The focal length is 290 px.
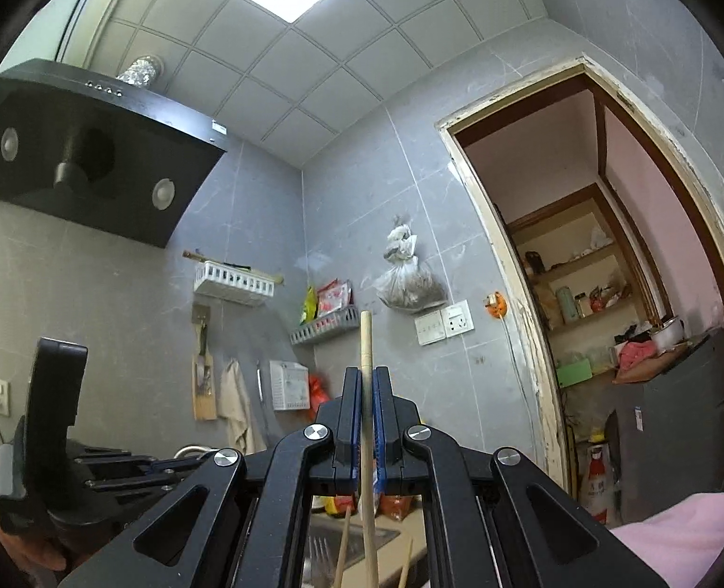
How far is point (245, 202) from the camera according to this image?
1079 mm

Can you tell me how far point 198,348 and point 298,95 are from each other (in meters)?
1.116

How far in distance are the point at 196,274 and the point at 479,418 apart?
0.911 m

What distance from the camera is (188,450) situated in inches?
18.24

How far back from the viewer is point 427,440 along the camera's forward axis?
0.248ft

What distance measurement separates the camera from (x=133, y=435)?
0.488 m

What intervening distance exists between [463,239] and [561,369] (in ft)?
4.097

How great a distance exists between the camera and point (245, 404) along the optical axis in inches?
28.97

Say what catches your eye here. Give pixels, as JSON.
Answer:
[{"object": "wooden chopstick", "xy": [366, 339]}]

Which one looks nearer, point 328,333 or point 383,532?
point 383,532

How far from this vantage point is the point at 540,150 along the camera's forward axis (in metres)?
1.500

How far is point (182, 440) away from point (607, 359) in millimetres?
2102

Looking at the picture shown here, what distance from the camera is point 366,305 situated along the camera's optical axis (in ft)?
3.199

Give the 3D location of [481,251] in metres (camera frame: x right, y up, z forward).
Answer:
(0.334, 0.120, 0.757)

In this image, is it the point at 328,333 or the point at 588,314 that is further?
the point at 588,314

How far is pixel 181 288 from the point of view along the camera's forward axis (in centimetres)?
75.7

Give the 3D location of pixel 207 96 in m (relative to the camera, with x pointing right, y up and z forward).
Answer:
(-0.693, 0.890, 0.941)

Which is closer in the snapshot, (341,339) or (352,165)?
(341,339)
